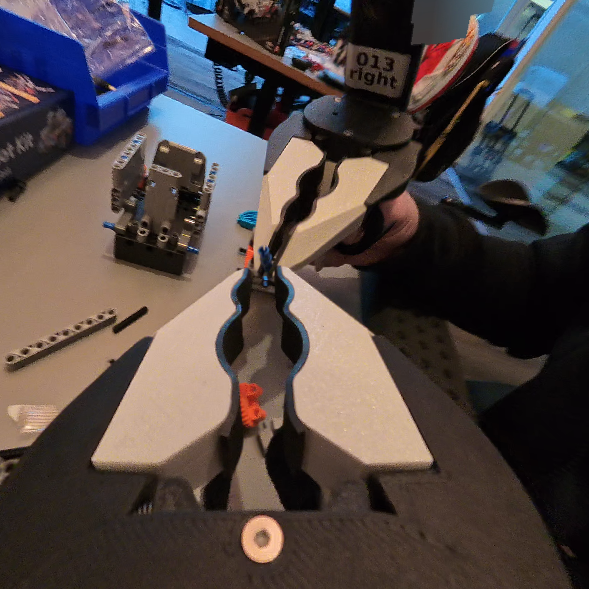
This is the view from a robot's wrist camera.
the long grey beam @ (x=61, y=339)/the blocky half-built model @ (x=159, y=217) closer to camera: long grey beam
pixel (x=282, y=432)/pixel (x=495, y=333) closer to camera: pixel (x=282, y=432)
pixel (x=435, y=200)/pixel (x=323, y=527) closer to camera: pixel (x=323, y=527)
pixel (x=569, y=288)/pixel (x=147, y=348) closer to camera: pixel (x=147, y=348)
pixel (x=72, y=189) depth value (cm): 31.0
